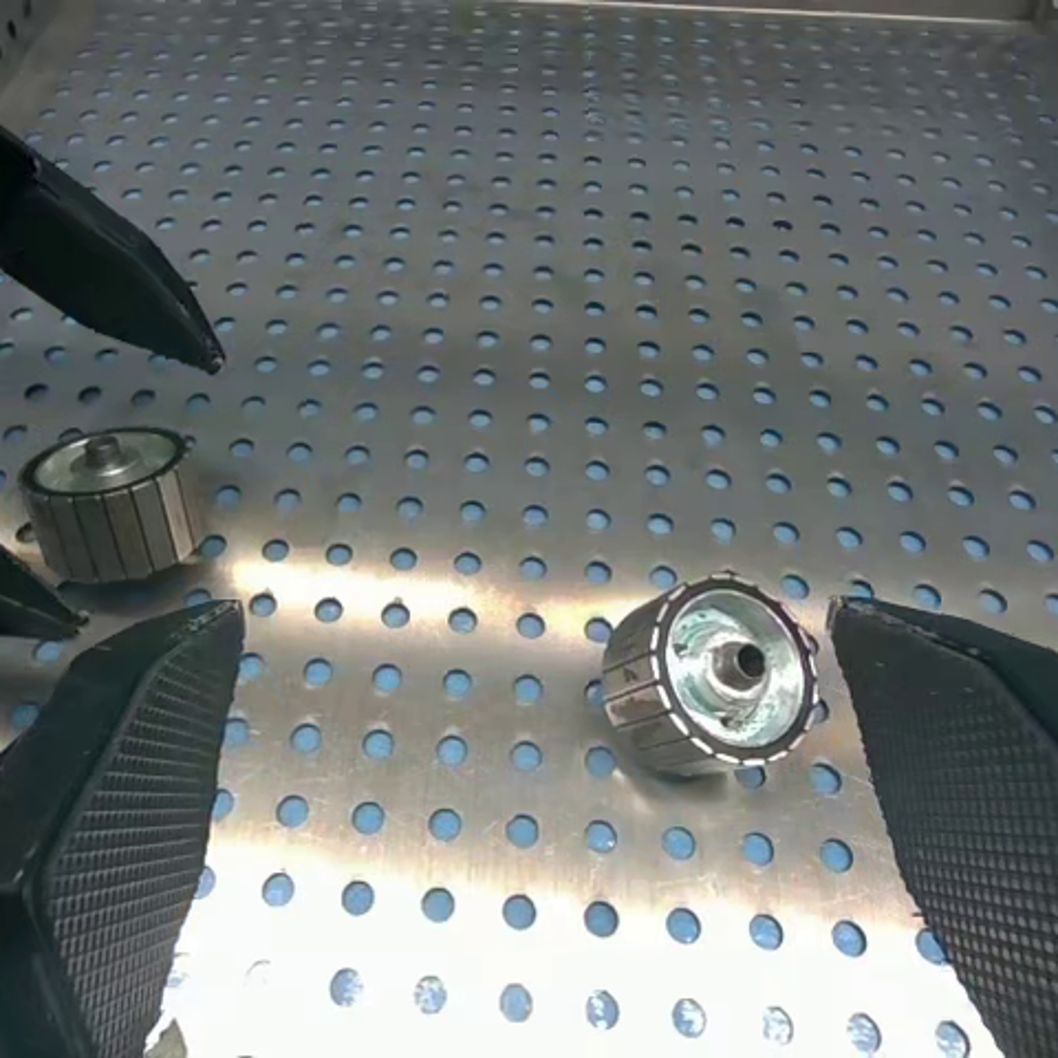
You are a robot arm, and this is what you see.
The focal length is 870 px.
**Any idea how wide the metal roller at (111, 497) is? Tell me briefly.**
3.6 centimeters, roughly.

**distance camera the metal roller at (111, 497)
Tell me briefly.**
The metal roller at (111, 497) sits about 18.9 centimeters away.

